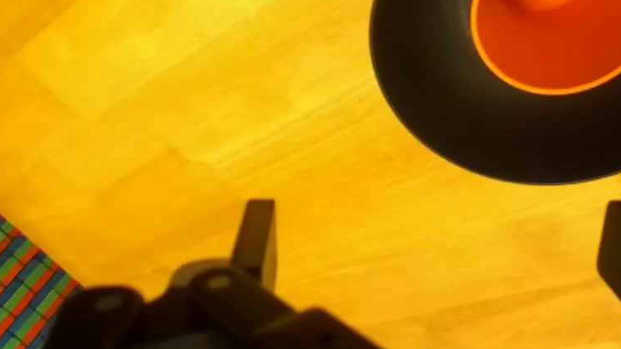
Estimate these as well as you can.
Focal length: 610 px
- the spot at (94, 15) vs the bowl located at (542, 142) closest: The bowl located at (542, 142).
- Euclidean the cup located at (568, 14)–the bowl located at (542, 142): 3.1 inches.
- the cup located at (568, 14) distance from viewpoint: 12.9 inches.
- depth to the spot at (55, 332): 4.0 inches.
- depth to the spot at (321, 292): 23.4 inches.
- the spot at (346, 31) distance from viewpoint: 15.8 inches.
